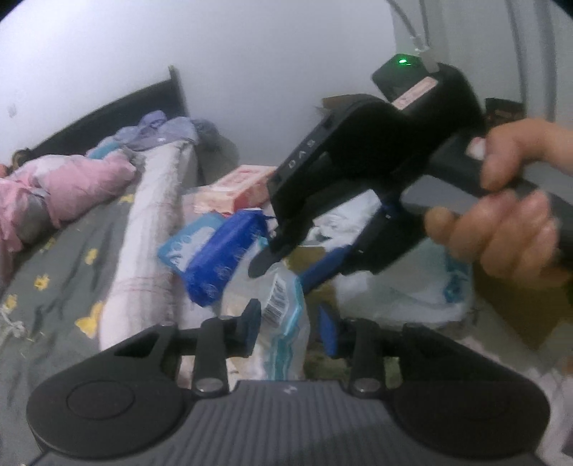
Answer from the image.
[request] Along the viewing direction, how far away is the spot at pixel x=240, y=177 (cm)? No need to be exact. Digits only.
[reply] 54
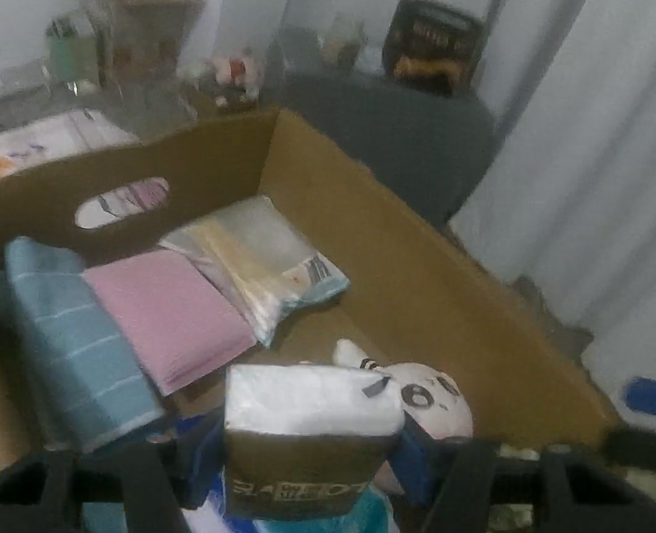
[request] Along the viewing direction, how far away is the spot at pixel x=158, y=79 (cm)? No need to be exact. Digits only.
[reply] 156
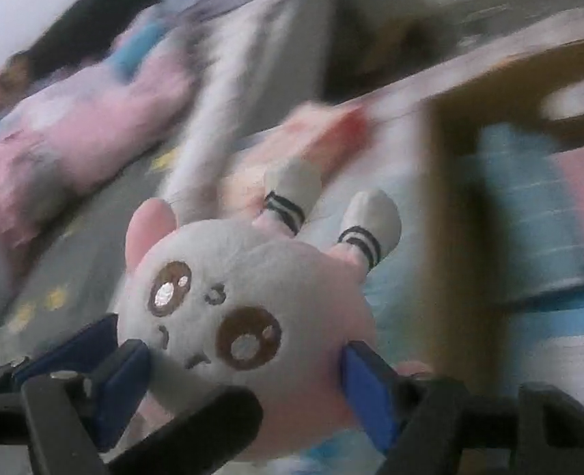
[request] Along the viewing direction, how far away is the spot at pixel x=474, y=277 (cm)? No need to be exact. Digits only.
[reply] 36
